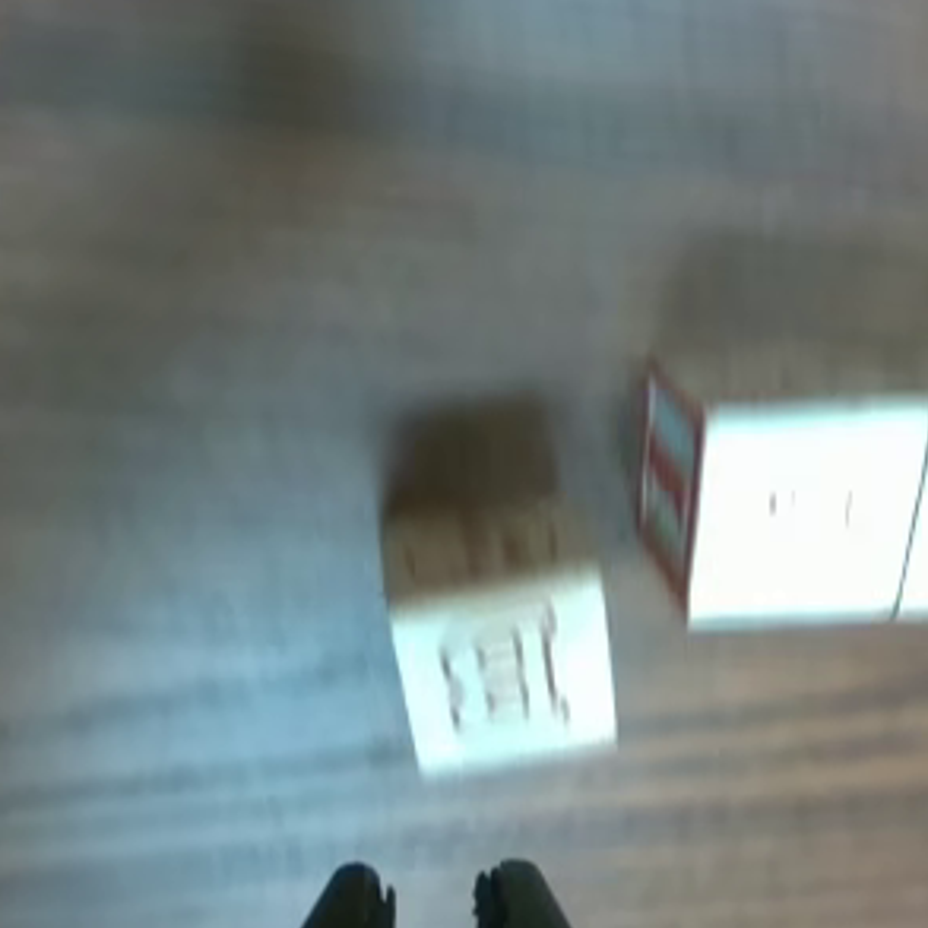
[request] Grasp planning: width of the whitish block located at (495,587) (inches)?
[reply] 1.1 in
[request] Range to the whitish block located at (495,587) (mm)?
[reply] 145 mm
